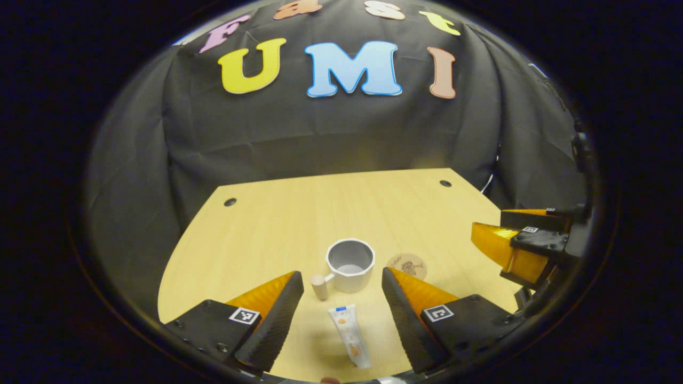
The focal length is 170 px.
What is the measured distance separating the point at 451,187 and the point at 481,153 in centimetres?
34.5

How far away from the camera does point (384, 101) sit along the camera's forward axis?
603 mm

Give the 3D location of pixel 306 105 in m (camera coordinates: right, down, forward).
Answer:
(-0.151, -0.423, 0.615)

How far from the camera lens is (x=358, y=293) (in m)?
0.27

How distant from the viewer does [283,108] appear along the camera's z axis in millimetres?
609

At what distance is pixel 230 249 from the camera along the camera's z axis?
358 millimetres

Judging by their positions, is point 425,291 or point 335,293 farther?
point 335,293

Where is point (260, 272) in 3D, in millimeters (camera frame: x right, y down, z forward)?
(-180, 198, 307)

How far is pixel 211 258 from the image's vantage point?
0.32m

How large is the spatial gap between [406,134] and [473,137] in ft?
1.25

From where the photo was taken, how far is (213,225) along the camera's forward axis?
0.44 m

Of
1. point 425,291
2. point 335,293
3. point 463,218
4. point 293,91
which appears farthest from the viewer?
point 293,91

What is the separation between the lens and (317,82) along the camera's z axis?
0.56m

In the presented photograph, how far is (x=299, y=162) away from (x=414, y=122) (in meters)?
0.57

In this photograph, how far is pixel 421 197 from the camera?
1.840 ft

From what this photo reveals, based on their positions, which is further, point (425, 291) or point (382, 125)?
point (382, 125)

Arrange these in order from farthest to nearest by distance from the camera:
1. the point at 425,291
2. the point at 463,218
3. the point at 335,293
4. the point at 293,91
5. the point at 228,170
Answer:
1. the point at 228,170
2. the point at 293,91
3. the point at 463,218
4. the point at 335,293
5. the point at 425,291

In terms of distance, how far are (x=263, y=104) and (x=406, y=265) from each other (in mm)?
825

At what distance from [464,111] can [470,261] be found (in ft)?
2.52

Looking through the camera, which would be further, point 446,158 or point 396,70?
point 446,158

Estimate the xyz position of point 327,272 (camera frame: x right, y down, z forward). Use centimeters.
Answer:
(-3.0, 18.6, 31.5)

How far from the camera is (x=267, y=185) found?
0.68 m

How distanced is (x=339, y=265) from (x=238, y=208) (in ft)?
1.44
